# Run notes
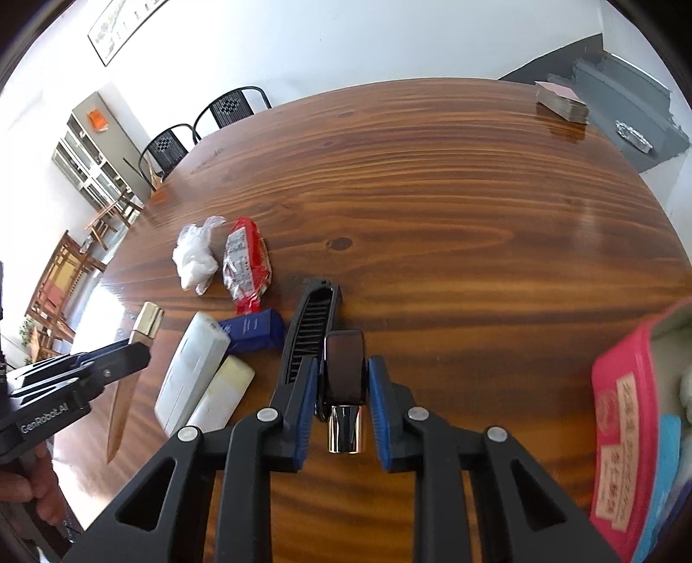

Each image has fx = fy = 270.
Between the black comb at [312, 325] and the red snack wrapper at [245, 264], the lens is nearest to the black comb.
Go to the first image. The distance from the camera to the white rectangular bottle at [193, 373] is 15.1cm.
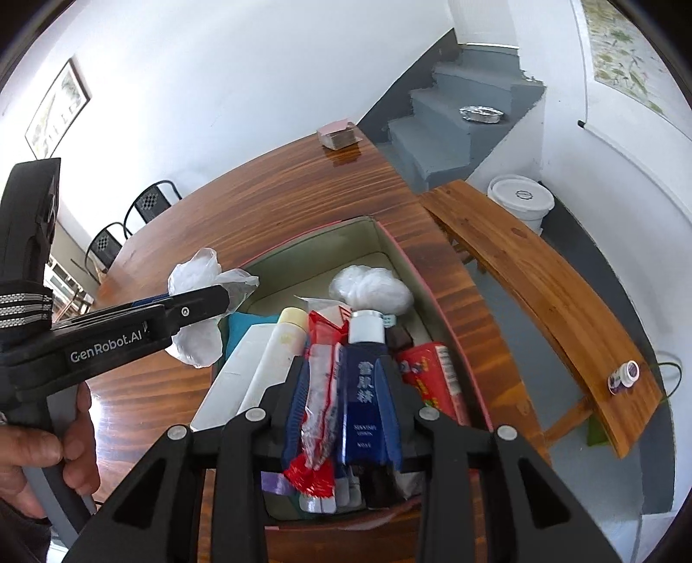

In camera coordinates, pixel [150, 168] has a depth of 161.9cm.
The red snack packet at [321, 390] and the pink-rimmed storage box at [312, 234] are 17.4cm apart.
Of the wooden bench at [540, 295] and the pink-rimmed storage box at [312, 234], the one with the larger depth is the wooden bench.
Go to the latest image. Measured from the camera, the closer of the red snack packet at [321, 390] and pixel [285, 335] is the red snack packet at [321, 390].
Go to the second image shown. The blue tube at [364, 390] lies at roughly 13.3cm from the camera.
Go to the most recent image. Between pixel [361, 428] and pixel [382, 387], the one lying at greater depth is pixel [361, 428].
